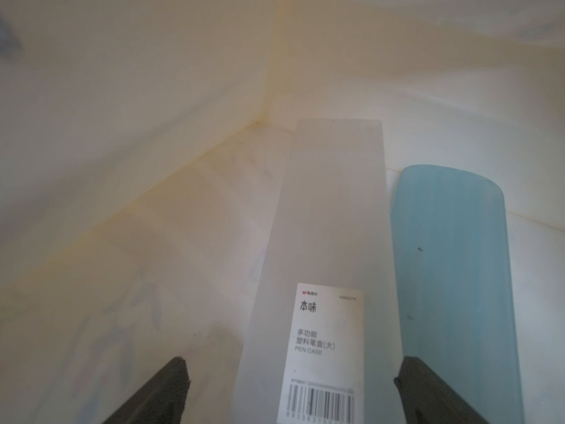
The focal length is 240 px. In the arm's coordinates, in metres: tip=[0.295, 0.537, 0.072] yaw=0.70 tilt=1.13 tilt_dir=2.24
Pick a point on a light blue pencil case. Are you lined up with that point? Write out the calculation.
Light blue pencil case: pixel (451, 262)
Where the gripper would land, going straight down: (293, 370)
Error right in the image ≈ 0.103 m
Error up in the image ≈ 0.063 m
Image right, in the arm's axes = (cos(yaw), sin(yaw)) = (cos(0.70), sin(0.70)) = (0.765, 0.644)
Image up, in the arm's axes = (-sin(yaw), cos(yaw)) = (-0.644, 0.765)
Move = error right · image right + error up · image up = 0.103 · (0.765, 0.644) + 0.063 · (-0.644, 0.765) = (0.038, 0.115) m
Goal = tip + move = (0.295, 0.537) + (0.038, 0.115) = (0.333, 0.652) m
Length of the move = √(0.038² + 0.115²) = 0.121 m
Lined up (within 0.02 m)? 0.121 ≥ 0.02, so no
